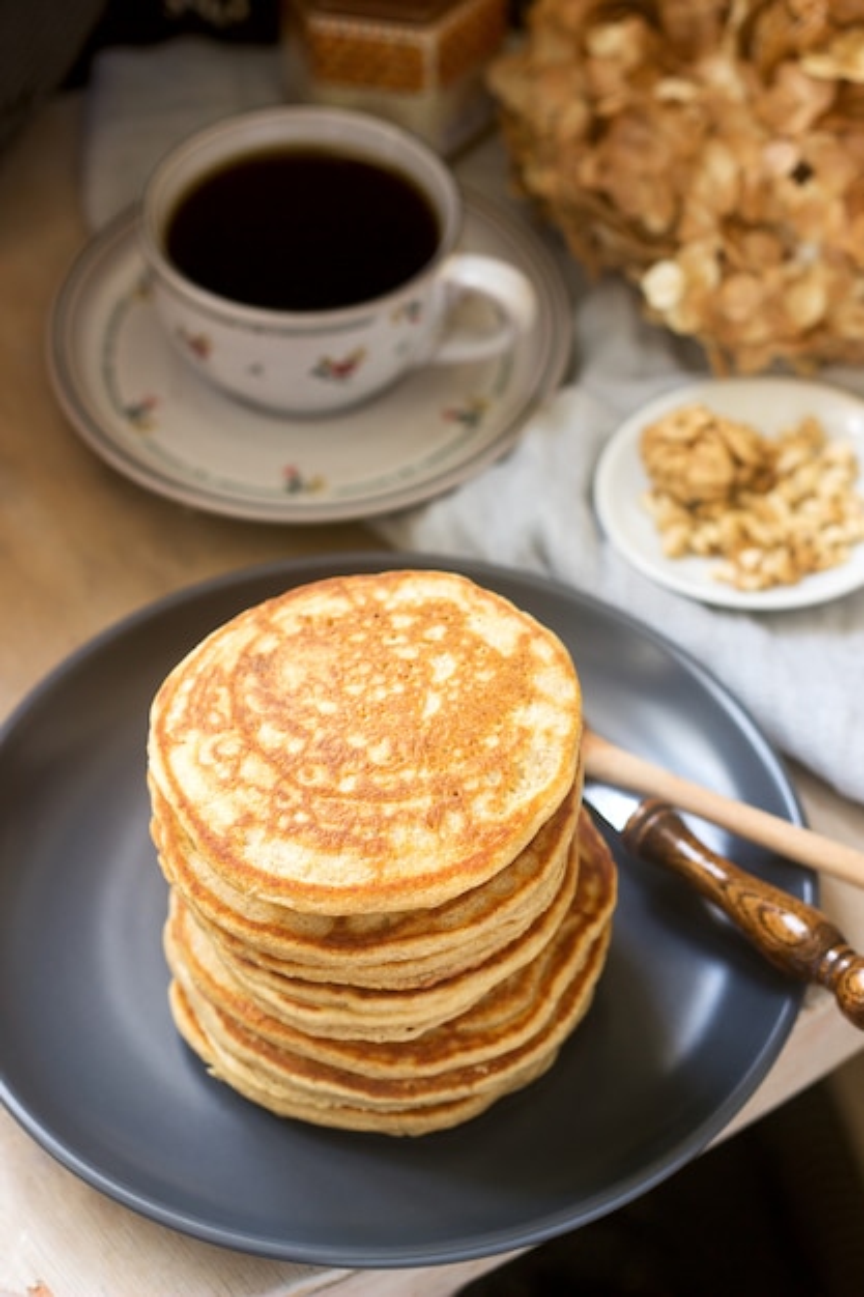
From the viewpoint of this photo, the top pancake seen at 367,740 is 21 inches away.
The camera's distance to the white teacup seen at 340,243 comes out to 28 inches.
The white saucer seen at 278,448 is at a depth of 28 inches.
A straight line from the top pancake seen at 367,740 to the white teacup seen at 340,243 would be 9 inches long.
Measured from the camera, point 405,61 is 29 inches away.
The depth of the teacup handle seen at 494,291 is 27 inches.
